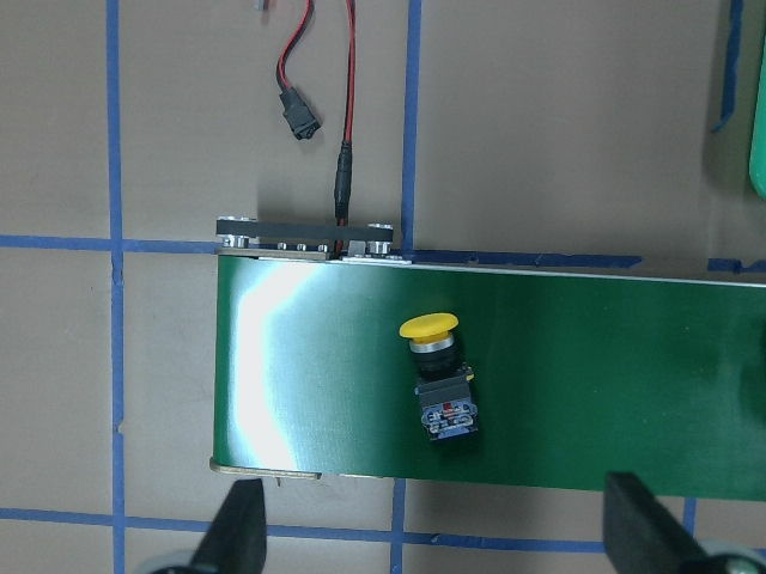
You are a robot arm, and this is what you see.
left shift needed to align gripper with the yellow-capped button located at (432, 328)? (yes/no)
no
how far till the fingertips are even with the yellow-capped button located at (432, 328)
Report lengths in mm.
The yellow-capped button located at (432, 328): 207 mm.
